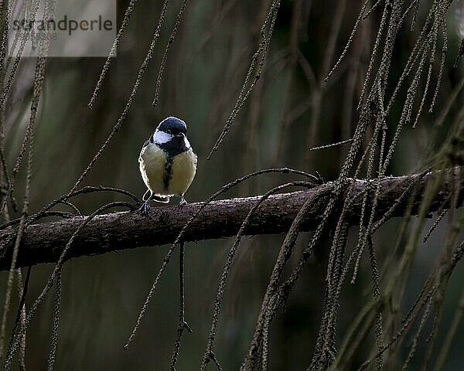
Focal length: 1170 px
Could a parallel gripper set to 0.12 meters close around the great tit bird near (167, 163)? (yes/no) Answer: yes
